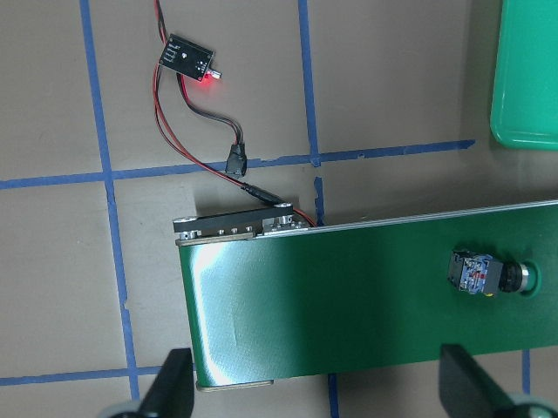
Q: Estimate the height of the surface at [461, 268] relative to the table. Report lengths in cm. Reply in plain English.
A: Measured up from the table, the surface at [461, 268] is at 8.4 cm.
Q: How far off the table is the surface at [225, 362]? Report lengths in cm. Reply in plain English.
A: Measured up from the table, the surface at [225, 362] is at 7.3 cm.
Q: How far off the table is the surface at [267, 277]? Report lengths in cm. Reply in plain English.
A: The surface at [267, 277] is 7.2 cm above the table.
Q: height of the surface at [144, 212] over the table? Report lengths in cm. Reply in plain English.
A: Relative to the table, the height of the surface at [144, 212] is 0.0 cm.
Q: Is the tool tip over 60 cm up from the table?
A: no
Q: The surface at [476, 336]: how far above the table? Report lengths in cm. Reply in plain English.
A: Relative to the table, the height of the surface at [476, 336] is 7.2 cm.
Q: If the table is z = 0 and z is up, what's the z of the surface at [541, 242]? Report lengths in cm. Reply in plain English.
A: The surface at [541, 242] is 6.9 cm above the table.
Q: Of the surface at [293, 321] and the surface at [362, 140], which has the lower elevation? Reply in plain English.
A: The one that's lower is the surface at [362, 140].
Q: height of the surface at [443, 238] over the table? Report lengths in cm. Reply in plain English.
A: Relative to the table, the height of the surface at [443, 238] is 7.1 cm.
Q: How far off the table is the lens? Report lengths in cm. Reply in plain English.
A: The lens's height over the table is 46.8 cm.
